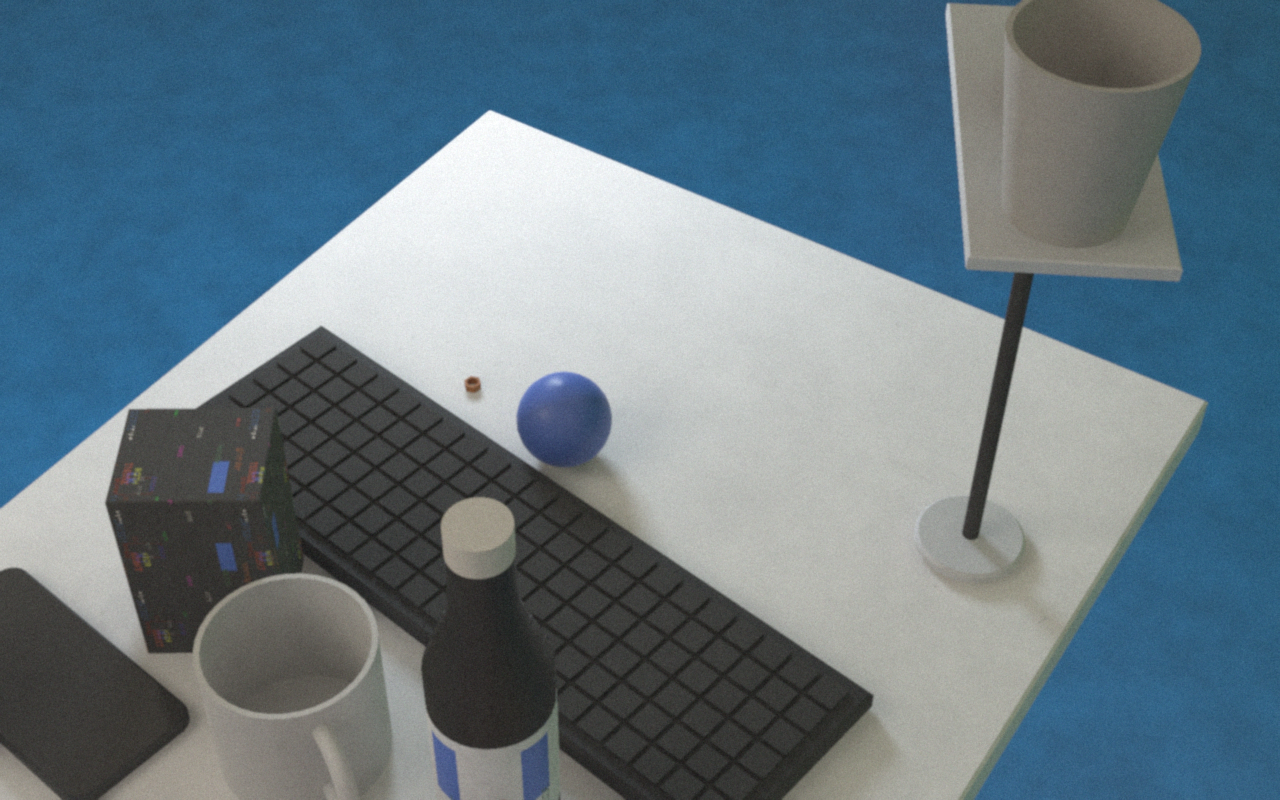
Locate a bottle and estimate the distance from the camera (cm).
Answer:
[489, 670], 78.4 cm

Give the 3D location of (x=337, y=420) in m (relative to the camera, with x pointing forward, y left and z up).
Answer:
(1.095, 0.181, -0.012)

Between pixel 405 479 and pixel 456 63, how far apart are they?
1643 mm

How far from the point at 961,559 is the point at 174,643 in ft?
1.435

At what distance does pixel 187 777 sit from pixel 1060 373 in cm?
58.4

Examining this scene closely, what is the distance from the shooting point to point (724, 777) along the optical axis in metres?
0.917

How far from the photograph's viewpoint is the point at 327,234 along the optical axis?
233.7 cm

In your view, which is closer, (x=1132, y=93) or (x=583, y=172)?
(x=1132, y=93)

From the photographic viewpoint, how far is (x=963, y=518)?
1.056m

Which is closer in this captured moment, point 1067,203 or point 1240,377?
point 1067,203

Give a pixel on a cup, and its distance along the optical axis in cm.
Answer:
[1086, 130], 73.0 cm

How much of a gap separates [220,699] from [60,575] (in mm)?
211

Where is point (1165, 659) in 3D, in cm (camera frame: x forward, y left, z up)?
(186.3, -53.6, -26.5)

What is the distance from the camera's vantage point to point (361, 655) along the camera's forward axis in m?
0.945

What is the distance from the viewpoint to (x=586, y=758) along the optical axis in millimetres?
930

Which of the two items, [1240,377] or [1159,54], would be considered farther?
[1240,377]

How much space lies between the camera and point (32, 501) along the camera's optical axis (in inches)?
42.06

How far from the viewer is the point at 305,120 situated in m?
2.513

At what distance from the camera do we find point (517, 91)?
2568mm
